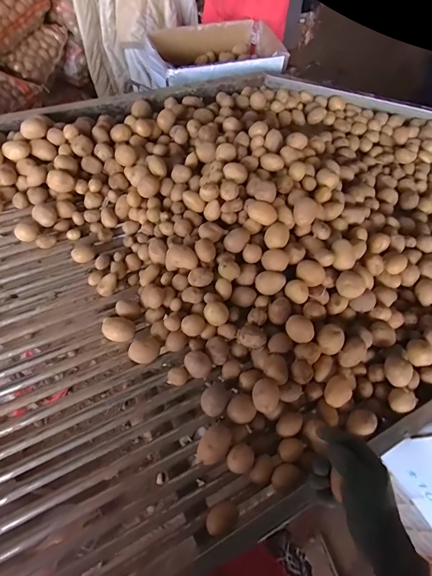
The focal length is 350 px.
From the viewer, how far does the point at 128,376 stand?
60.4 cm

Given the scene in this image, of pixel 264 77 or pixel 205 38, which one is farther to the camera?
pixel 205 38

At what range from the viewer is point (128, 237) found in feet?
2.386

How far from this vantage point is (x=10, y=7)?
124.2 centimetres

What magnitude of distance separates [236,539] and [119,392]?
27.4 cm

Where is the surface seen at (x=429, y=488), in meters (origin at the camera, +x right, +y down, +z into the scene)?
(0.413, 0.388, 0.684)

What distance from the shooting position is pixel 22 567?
0.466 meters

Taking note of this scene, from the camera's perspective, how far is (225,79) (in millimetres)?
1033

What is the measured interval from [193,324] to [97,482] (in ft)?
0.911

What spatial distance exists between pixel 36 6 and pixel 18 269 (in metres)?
1.265

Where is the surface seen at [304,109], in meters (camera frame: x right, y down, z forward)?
(0.252, -0.510, 1.013)

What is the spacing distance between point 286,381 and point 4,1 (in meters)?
1.556

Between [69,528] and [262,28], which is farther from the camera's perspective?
[262,28]

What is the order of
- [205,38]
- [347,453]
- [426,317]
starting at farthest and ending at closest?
1. [205,38]
2. [426,317]
3. [347,453]

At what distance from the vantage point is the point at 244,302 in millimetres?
643

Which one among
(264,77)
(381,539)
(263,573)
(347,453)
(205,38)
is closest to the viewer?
(381,539)

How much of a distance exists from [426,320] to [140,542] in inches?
24.15

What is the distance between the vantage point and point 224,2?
4.332 ft

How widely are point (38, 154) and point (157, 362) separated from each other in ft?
1.748

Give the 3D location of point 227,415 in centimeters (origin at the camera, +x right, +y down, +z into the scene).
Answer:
(1.9, 20.3, 56.3)

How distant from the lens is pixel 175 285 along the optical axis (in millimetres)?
653

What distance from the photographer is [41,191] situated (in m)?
0.754

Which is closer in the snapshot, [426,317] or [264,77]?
[426,317]
